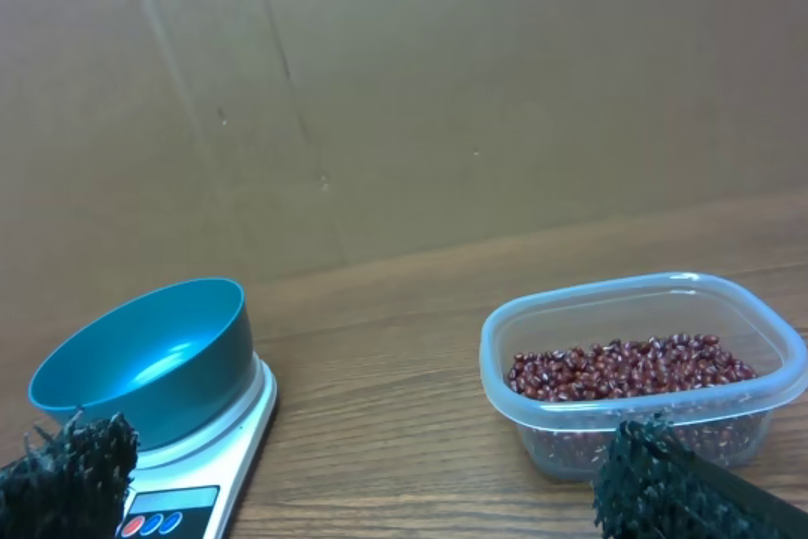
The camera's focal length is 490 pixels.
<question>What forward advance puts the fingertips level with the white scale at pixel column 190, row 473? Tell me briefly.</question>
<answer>Roughly 17.8 centimetres.</answer>
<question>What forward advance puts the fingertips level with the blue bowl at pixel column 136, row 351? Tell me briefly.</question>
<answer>Roughly 29.7 centimetres.</answer>
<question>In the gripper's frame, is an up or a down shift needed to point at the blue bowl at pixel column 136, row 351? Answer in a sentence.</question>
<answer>The gripper should go down.</answer>
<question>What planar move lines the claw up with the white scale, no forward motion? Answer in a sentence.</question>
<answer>Adjust 13.1 centimetres left and 20.4 centimetres down.</answer>
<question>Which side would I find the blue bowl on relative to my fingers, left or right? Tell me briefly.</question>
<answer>Left, no doubt.</answer>
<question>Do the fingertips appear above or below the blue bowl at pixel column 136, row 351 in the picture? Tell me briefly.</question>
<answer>In the picture, the fingertips are below the blue bowl at pixel column 136, row 351.</answer>
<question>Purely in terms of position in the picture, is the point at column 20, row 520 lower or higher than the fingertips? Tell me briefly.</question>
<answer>The point at column 20, row 520 is lower in the picture.</answer>
